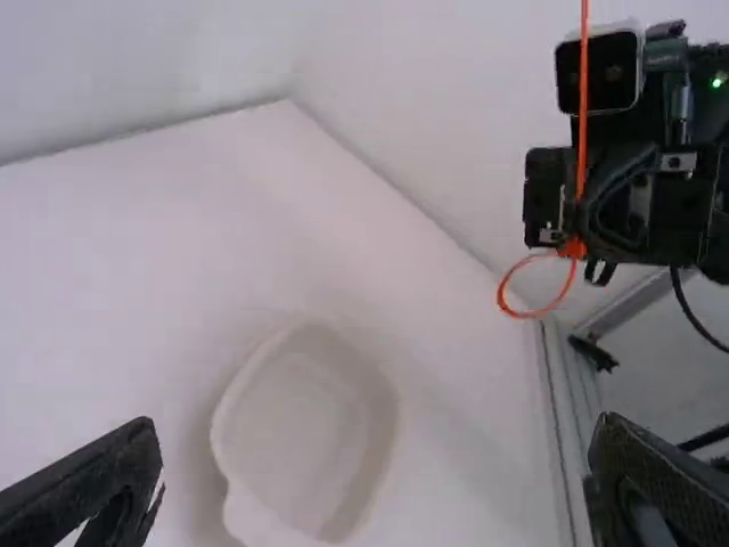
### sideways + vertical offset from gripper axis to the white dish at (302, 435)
Left: 6.2 centimetres and down: 21.5 centimetres.

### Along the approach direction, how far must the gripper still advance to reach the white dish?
21.1 centimetres.

